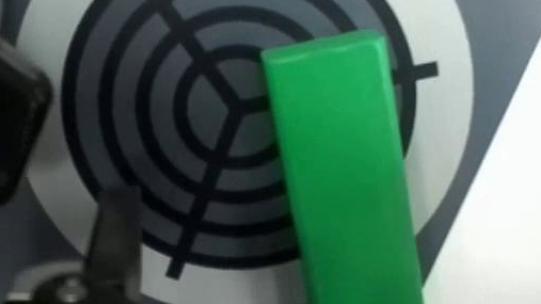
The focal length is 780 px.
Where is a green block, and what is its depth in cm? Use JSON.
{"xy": [349, 202], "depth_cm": 19.1}
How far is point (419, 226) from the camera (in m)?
0.21
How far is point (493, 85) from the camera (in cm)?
20.0
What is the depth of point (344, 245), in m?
0.19
